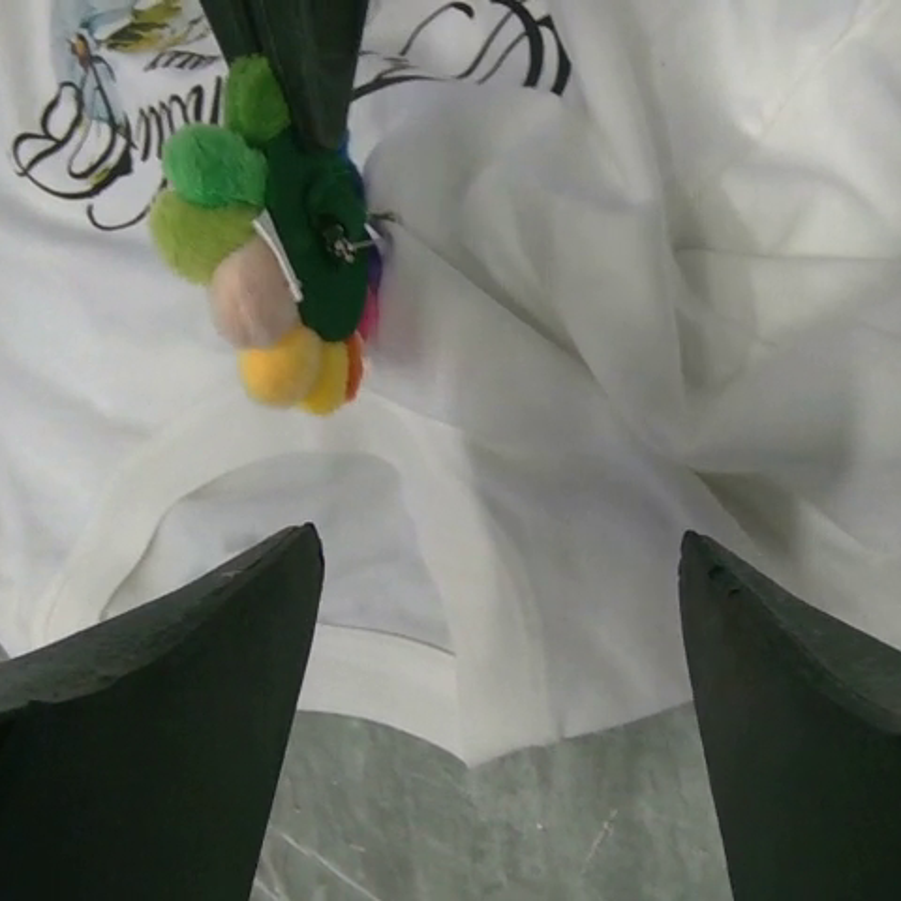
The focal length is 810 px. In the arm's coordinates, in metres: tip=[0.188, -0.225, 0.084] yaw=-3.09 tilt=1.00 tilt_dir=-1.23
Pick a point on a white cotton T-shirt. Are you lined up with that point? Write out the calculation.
White cotton T-shirt: pixel (856, 267)
Going straight down, the gripper lands at: (611, 537)
Error right in the image ≈ 0.060 m
Error up in the image ≈ 0.063 m
Image right, in the arm's axes = (cos(yaw), sin(yaw)) = (cos(-3.09), sin(-3.09)) = (-0.999, -0.052)
Image up, in the arm's axes = (-sin(yaw), cos(yaw)) = (0.052, -0.999)
Move = error right * image right + error up * image up = 0.060 * (-0.999, -0.052) + 0.063 * (0.052, -0.999) = (-0.057, -0.066) m
Target = tip + move = (0.188, -0.225) + (-0.057, -0.066) = (0.131, -0.291) m
Distance to move = sqrt((-0.057)^2 + (-0.066)^2) = 0.087 m
Lined up (within 0.02 m)? 0.087 >= 0.02, so no
